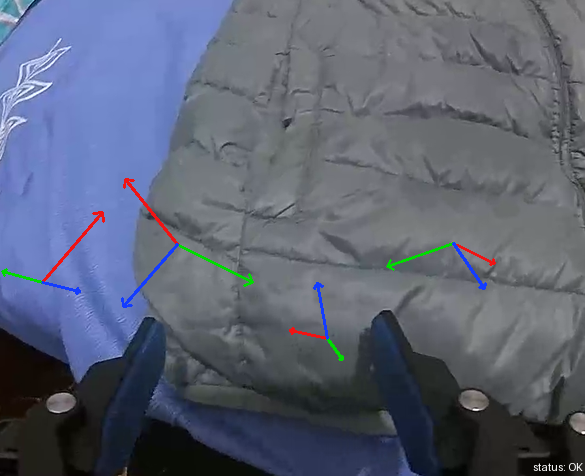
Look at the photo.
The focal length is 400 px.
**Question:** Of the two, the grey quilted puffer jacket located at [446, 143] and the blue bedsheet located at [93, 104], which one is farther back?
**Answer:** The blue bedsheet, I'd say.

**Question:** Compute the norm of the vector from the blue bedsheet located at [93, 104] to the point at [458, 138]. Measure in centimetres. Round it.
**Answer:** Close to 28 cm.

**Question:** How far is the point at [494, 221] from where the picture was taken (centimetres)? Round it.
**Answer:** 16 cm from the camera.

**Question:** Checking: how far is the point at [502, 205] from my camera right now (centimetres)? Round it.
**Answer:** That's 17 cm.

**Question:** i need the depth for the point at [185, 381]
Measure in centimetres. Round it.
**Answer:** About 17 cm from the camera.

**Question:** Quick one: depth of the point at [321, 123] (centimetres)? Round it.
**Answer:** It's 20 cm away.

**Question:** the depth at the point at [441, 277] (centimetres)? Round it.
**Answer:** I'd estimate 15 cm.

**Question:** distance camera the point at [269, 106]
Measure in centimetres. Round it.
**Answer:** The camera is 21 cm from the point at [269, 106].

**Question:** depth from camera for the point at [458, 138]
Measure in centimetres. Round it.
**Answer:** The camera is 19 cm from the point at [458, 138].

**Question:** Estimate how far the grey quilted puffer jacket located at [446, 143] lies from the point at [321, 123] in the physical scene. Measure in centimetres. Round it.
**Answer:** About 7 cm.

